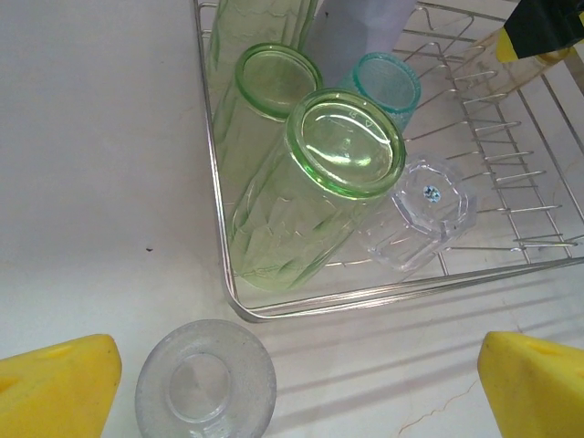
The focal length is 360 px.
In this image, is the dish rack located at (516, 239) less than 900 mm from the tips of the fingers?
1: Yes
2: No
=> 1
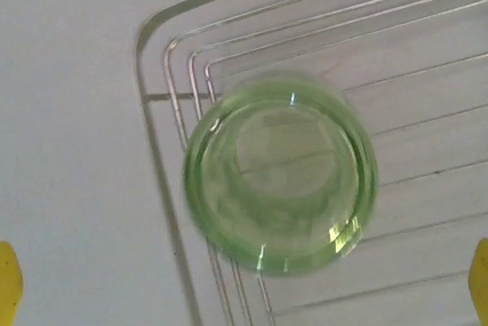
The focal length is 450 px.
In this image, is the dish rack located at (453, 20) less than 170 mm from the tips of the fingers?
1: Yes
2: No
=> 2
